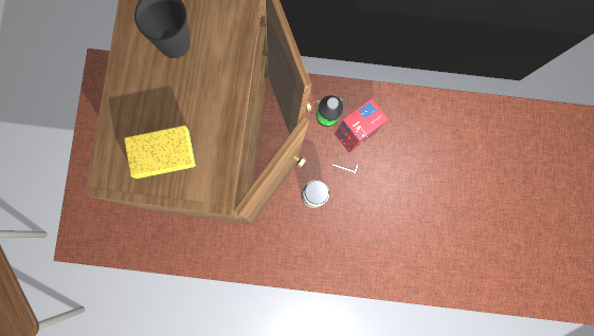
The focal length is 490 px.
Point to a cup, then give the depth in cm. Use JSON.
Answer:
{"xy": [164, 22], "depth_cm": 89.0}

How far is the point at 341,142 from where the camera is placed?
4.770 ft

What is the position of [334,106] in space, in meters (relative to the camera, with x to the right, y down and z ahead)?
(0.099, -0.166, 1.336)

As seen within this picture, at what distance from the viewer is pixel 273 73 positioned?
51.54 inches

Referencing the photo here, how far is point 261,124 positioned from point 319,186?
0.273 m

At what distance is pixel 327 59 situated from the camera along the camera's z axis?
233.5cm

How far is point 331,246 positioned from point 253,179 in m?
0.299

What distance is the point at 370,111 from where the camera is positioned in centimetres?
129.5

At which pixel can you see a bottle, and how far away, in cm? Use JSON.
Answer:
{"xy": [329, 111], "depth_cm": 135.6}

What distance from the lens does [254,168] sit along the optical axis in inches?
56.07

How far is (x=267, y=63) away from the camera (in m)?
1.362

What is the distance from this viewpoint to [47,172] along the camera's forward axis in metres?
2.199

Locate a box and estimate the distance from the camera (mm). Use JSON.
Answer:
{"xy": [360, 125], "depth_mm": 1288}

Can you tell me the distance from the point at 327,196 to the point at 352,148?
0.169 meters

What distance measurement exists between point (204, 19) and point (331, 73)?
4.761ft

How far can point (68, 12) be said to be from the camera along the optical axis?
90.93 inches

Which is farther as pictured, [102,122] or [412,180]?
[412,180]

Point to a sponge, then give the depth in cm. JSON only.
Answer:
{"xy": [159, 152], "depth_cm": 84.7}

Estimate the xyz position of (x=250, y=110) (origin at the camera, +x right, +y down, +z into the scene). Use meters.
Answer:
(-0.102, -0.127, 1.085)

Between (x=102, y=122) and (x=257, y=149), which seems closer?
(x=102, y=122)
